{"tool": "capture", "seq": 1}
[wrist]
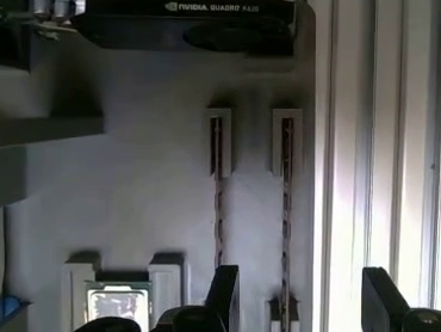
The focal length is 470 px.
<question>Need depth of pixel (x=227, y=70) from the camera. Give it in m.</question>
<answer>Roughly 0.256 m</answer>
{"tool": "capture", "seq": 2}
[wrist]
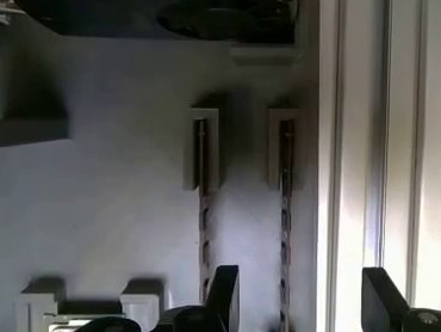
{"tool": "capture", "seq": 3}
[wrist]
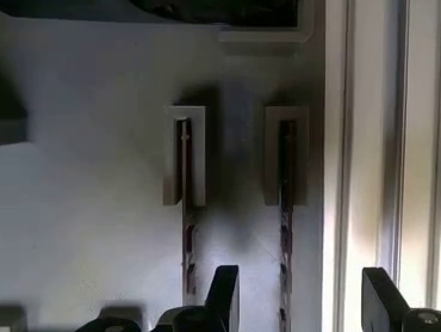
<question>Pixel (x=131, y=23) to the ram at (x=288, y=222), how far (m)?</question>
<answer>Roughly 0.097 m</answer>
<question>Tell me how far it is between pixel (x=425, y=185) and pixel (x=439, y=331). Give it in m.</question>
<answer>Roughly 0.099 m</answer>
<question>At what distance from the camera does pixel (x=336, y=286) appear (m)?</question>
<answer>Roughly 0.196 m</answer>
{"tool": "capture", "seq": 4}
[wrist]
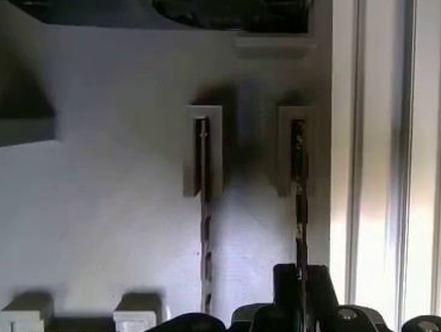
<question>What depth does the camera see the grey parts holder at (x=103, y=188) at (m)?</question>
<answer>Roughly 0.206 m</answer>
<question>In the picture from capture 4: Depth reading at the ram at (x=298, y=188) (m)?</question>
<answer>Roughly 0.195 m</answer>
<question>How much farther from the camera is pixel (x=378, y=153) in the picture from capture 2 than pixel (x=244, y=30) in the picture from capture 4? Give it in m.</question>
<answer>0.041 m</answer>
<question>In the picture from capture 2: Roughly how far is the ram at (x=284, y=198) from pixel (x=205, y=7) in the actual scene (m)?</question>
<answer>Roughly 0.090 m</answer>
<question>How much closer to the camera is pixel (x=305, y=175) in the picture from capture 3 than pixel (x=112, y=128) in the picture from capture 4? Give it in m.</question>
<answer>0.029 m</answer>
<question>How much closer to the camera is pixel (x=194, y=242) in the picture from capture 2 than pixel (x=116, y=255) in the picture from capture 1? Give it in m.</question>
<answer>0.046 m</answer>
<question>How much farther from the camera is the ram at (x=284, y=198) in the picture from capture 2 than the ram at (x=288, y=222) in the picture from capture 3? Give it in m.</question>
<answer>0.032 m</answer>
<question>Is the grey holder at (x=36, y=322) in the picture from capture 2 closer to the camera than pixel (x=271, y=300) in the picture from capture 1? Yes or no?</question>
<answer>Yes</answer>
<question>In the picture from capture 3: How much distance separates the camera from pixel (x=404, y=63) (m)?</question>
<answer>Roughly 0.182 m</answer>
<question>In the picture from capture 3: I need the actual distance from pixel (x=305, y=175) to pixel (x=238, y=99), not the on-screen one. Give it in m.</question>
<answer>Roughly 0.040 m</answer>
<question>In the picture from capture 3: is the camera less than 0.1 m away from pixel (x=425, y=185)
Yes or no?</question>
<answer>No</answer>
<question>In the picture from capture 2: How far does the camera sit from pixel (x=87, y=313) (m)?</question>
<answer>Roughly 0.231 m</answer>
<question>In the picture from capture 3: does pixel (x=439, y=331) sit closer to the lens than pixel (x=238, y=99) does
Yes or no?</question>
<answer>Yes</answer>
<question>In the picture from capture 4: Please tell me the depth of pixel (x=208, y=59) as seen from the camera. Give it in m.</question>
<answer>Roughly 0.196 m</answer>
